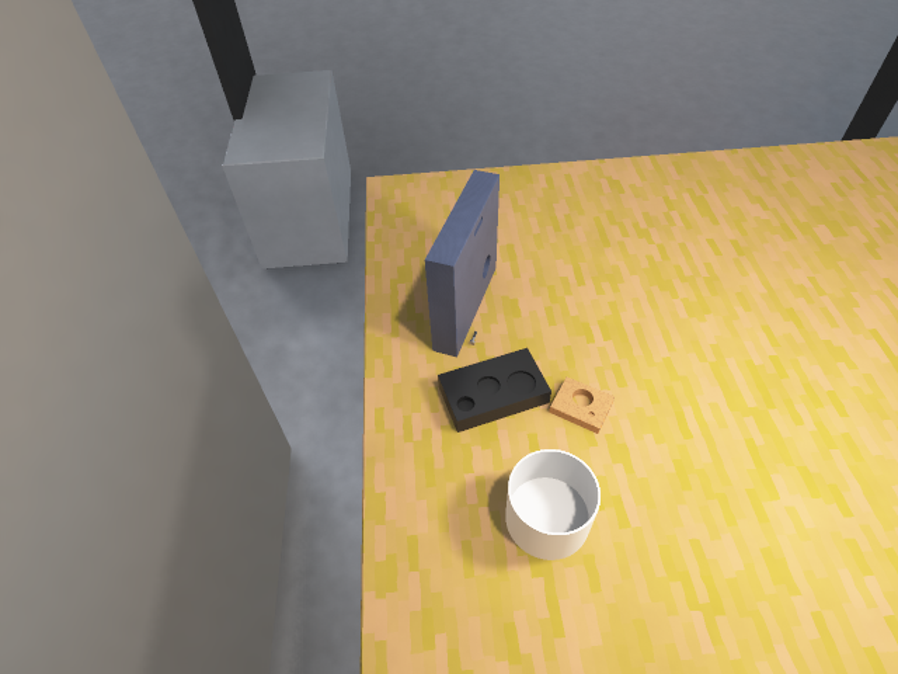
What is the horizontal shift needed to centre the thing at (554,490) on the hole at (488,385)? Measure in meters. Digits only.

0.163

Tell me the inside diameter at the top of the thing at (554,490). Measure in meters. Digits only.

0.085

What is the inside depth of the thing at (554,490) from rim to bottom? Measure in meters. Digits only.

0.060

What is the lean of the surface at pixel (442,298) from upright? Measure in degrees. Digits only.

0

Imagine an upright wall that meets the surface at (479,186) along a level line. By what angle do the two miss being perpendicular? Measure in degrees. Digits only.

0

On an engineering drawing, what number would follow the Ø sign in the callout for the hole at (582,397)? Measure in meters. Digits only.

0.025

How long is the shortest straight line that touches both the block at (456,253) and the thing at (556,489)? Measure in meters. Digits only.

0.192

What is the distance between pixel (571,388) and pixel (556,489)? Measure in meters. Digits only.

0.132

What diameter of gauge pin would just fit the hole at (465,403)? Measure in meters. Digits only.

0.021

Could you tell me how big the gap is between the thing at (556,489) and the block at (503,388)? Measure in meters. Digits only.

0.086

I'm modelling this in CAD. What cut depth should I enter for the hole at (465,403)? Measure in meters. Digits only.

0.009

